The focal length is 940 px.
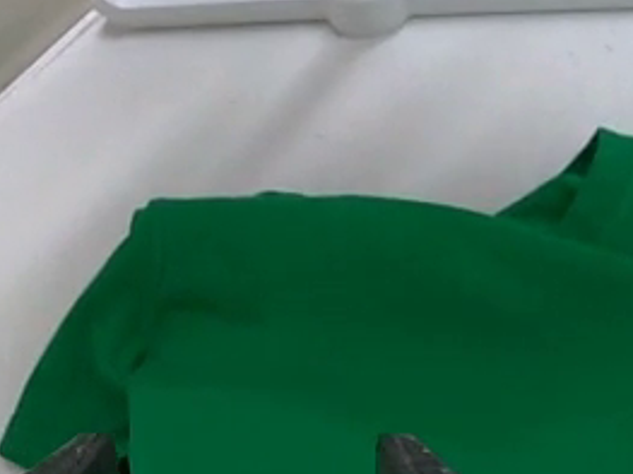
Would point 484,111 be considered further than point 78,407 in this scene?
Yes

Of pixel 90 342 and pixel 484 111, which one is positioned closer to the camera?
pixel 90 342

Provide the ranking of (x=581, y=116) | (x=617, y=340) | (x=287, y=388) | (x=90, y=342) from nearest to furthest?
(x=617, y=340)
(x=287, y=388)
(x=90, y=342)
(x=581, y=116)

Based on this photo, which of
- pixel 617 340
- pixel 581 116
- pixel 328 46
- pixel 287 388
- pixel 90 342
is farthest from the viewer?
pixel 328 46

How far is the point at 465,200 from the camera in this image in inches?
19.44

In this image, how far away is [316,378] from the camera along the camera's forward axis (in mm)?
428

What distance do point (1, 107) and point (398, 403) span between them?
37.2 centimetres

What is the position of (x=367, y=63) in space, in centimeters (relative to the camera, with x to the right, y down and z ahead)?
(2.9, -10.0, 56.8)

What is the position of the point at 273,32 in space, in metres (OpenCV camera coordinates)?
(-0.028, -0.126, 0.605)

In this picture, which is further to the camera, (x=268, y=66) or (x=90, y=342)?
(x=268, y=66)

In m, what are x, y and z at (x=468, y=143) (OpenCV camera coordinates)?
(0.080, -0.049, 0.515)

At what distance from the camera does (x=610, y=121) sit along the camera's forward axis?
1.638ft

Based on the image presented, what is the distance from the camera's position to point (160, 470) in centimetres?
41.4

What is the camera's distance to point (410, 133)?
20.84 inches

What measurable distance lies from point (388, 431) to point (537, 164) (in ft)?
0.562

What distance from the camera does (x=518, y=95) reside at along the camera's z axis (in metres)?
0.525

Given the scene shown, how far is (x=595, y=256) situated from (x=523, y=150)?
0.349 feet

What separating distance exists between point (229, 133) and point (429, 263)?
182 millimetres

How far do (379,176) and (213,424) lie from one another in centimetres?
17.0

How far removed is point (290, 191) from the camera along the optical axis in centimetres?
52.7

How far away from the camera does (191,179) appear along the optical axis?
21.72 inches

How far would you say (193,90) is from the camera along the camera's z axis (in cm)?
59.4

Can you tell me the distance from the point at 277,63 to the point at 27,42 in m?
0.193
